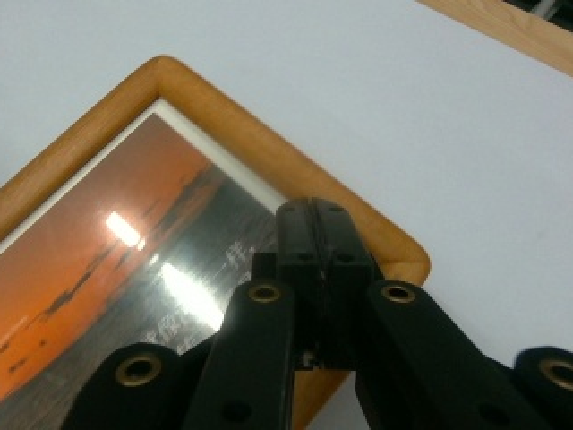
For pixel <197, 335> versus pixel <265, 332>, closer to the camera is pixel <265, 332>.
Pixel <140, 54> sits 224 millimetres from the camera.
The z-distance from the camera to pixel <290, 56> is 237 millimetres.
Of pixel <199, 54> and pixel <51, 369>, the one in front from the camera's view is pixel <51, 369>.
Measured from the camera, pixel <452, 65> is 247 millimetres away.
